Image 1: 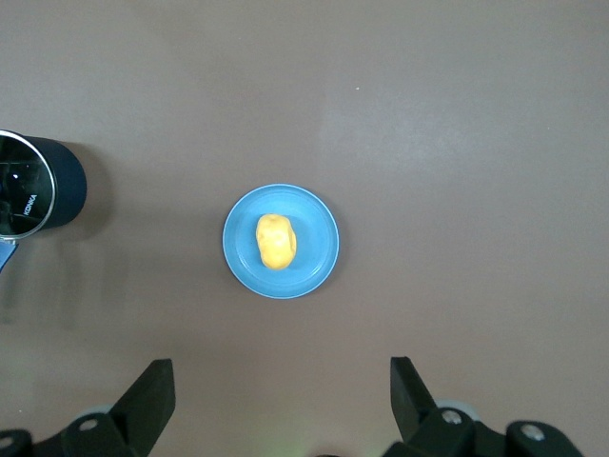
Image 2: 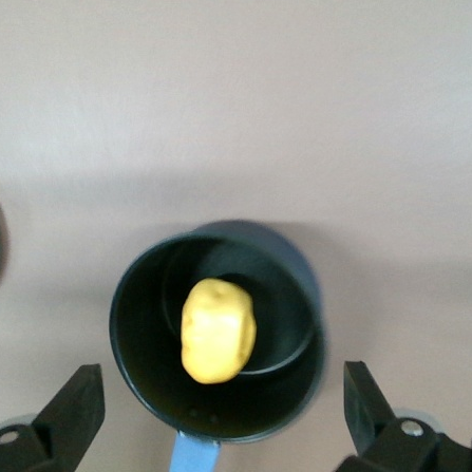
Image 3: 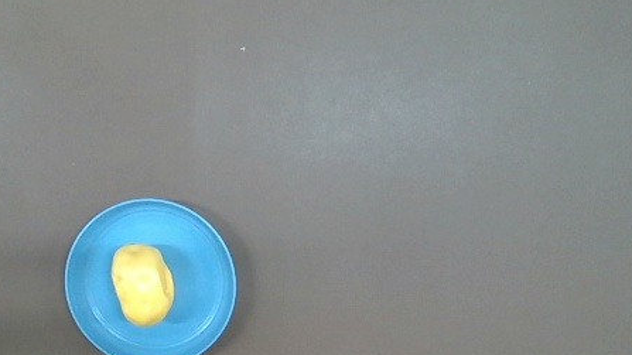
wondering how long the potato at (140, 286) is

93 mm.

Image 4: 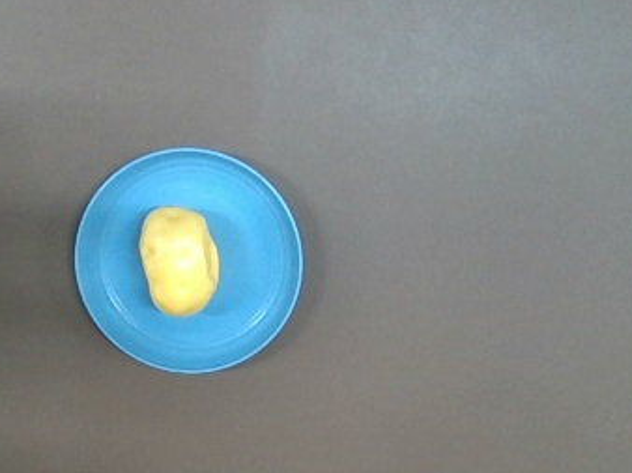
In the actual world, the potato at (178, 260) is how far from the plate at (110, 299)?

92 mm.

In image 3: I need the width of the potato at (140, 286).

62 mm.

